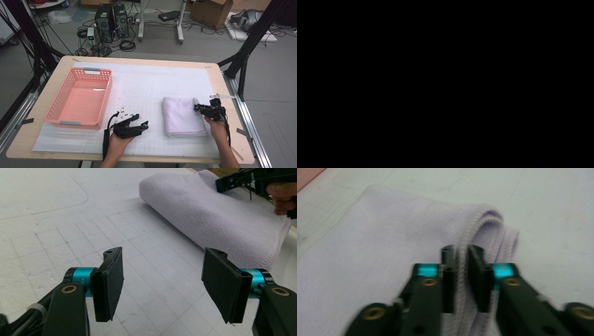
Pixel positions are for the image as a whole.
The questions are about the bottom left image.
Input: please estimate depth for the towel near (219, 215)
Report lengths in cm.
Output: 19.6 centimetres
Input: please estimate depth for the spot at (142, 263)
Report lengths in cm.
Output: 16.3 centimetres
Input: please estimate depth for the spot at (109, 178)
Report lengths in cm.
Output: 27.9 centimetres
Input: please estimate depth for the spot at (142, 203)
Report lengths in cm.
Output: 24.8 centimetres
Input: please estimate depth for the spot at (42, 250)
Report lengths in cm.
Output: 14.3 centimetres
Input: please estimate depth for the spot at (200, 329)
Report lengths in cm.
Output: 13.0 centimetres
